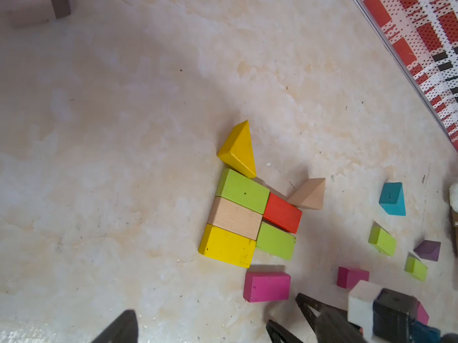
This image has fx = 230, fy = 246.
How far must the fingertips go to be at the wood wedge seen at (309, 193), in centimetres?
22.4cm.
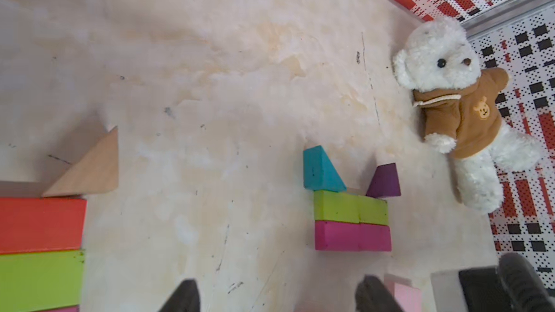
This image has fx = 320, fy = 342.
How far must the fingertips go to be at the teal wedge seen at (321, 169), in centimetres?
25.2cm.
